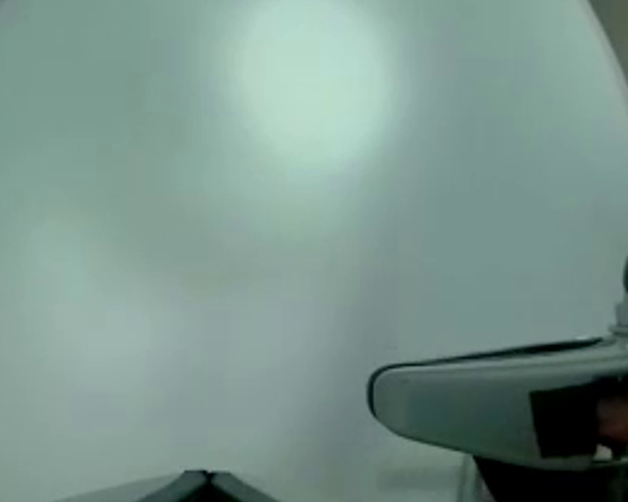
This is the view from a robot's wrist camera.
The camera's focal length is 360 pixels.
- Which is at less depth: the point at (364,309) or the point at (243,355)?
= point at (243,355)
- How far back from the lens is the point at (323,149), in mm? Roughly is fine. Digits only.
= 549
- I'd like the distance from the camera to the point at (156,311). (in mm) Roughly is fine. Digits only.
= 408
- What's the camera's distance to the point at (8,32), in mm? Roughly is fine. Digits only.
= 468
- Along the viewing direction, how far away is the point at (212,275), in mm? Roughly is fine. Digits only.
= 442
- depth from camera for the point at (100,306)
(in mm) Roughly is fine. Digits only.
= 388
